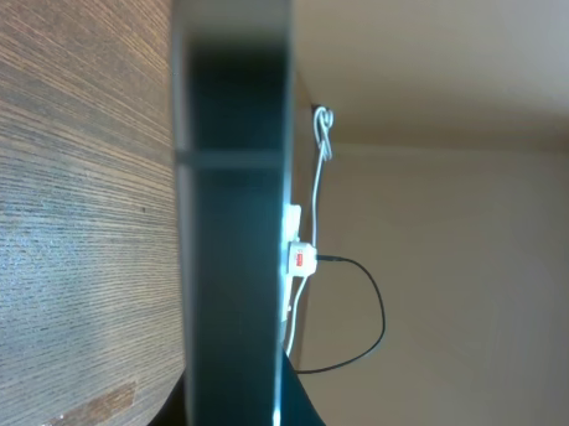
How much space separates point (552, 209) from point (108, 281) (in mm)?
930

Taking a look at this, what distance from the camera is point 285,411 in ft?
0.205

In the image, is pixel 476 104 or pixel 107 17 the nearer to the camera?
pixel 107 17

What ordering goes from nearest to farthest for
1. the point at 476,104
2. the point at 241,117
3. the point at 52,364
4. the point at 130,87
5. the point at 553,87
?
the point at 241,117, the point at 52,364, the point at 130,87, the point at 553,87, the point at 476,104

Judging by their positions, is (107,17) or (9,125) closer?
(9,125)

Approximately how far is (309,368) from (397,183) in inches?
18.29

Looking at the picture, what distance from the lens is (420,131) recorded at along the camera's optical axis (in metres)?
0.860

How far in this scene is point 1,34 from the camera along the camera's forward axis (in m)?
0.139

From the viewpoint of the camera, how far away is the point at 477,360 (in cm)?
86.3

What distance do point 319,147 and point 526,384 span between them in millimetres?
633

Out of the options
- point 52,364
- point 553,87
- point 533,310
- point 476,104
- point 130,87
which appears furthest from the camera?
point 533,310

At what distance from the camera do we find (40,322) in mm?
168

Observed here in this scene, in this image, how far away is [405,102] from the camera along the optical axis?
72.3 cm

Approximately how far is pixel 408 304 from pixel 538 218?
0.317m

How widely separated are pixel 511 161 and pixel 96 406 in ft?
3.078

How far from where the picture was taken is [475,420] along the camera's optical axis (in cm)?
85.1

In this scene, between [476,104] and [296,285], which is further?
[296,285]

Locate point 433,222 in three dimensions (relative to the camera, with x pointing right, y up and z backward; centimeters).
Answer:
(32.1, -2.1, -91.4)

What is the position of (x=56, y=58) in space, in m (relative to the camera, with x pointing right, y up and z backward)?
(-0.099, 0.067, -0.165)

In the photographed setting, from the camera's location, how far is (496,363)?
858mm

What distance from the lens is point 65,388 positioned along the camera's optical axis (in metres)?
0.187

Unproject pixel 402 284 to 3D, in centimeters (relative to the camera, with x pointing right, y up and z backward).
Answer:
(25.3, -15.6, -90.5)

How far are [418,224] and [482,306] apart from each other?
8.27 inches
